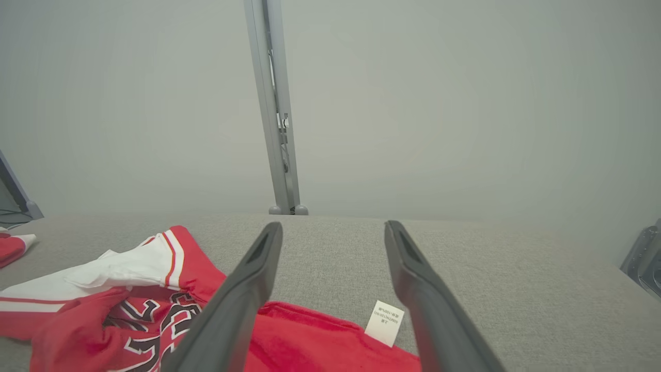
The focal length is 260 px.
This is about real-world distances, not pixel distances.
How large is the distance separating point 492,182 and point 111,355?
74.0cm

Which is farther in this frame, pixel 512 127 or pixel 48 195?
pixel 48 195

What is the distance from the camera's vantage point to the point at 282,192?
0.746 metres

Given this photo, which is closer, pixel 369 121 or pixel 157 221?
pixel 157 221

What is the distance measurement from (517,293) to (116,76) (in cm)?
95.9

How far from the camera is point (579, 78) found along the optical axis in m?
0.498

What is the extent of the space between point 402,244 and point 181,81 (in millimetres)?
751

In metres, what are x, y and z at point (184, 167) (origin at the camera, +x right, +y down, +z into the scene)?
(-0.425, -0.116, 0.745)

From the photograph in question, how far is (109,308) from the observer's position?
217 mm

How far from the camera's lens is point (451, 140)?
0.601 metres

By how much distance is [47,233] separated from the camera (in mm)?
431

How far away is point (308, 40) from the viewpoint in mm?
560

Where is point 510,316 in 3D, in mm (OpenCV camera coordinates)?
(180, 109, 247)

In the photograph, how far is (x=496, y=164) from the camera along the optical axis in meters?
0.606

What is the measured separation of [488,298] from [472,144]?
44.2cm

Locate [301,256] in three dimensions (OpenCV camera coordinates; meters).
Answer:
(-0.037, 0.065, 0.335)

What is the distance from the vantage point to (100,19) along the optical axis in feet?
1.936

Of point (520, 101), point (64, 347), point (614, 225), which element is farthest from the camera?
point (614, 225)

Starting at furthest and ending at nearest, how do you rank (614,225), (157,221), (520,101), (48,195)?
(48,195) > (614,225) > (520,101) > (157,221)

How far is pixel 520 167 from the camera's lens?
59.9 cm

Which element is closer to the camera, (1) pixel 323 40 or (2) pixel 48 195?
(1) pixel 323 40

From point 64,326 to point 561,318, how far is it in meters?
0.436

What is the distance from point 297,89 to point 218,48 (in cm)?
20.5
